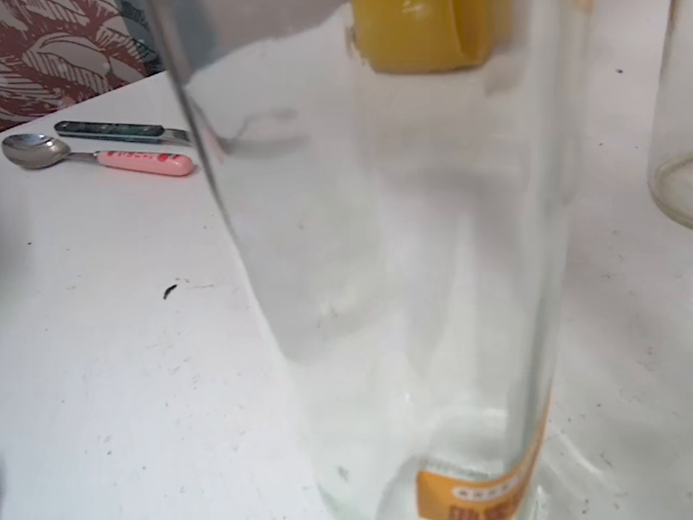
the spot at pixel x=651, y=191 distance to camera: 28.2 centimetres
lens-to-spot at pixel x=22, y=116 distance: 61.2 centimetres
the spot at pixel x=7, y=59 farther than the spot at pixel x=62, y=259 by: 20.8 centimetres
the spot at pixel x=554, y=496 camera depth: 18.8 centimetres
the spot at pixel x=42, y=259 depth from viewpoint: 38.4 centimetres
